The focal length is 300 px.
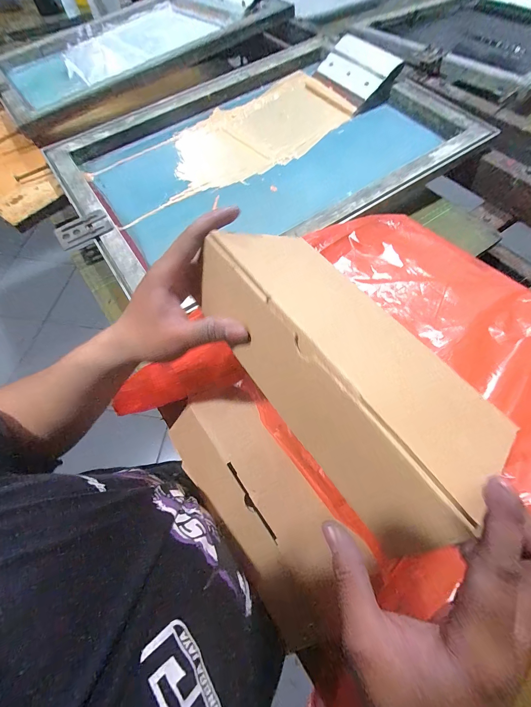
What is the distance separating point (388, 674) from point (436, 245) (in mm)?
426

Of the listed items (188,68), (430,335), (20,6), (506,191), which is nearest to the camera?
(430,335)

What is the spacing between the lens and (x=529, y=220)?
51.4 cm

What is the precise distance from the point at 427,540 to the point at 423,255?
34.6 cm

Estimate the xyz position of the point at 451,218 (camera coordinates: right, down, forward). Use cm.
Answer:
(32.2, -23.3, 51.4)

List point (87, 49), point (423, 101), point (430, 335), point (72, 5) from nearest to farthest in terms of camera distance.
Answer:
point (430, 335), point (423, 101), point (87, 49), point (72, 5)

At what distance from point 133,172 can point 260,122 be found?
27.0 cm

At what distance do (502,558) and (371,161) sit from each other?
60.6cm

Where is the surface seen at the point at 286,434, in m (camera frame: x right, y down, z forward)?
(0.020, 0.076, 0.279)

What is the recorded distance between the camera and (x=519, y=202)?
512 mm

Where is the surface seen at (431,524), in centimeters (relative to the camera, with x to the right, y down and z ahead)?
(7.9, 8.2, 14.2)

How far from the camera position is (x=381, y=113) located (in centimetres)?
58.9

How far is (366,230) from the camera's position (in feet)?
1.29

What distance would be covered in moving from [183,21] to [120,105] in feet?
1.48

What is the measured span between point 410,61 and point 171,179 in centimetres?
60.0

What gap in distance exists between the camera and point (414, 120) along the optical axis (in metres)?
0.56

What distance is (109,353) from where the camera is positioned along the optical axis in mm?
226

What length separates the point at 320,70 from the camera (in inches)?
24.53

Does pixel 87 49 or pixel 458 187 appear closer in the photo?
pixel 458 187

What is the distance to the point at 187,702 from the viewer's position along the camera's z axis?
14.7 cm

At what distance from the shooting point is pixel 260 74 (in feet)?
2.10

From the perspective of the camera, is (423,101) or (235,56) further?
(235,56)

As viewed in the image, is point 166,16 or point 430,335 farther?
point 166,16
